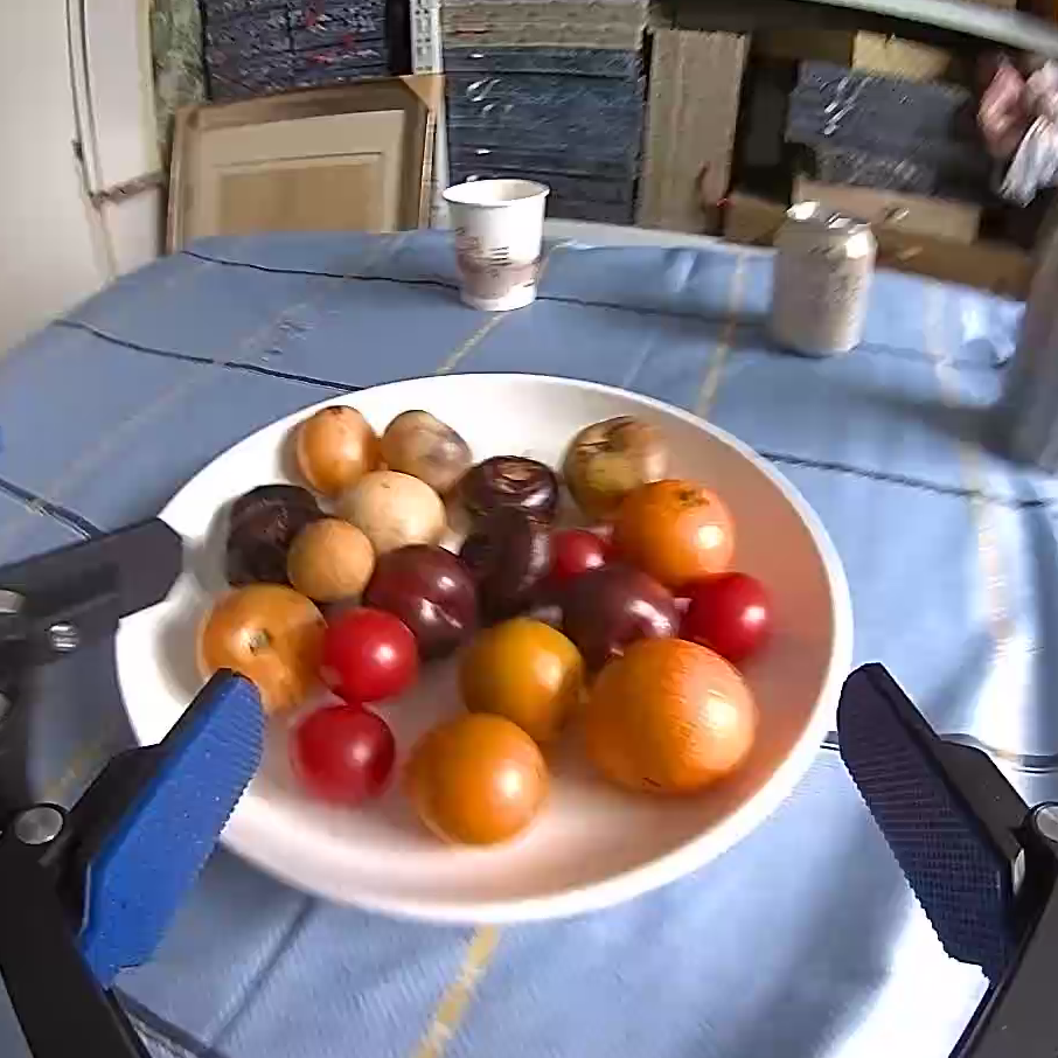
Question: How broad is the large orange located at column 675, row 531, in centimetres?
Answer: roughly 4.4 centimetres

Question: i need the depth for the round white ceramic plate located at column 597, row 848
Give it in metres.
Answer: 0.178 metres, roughly.

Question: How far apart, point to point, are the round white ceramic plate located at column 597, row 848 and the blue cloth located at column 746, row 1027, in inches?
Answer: 2.7 inches

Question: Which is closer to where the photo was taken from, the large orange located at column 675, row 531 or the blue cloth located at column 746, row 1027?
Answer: Closer: the blue cloth

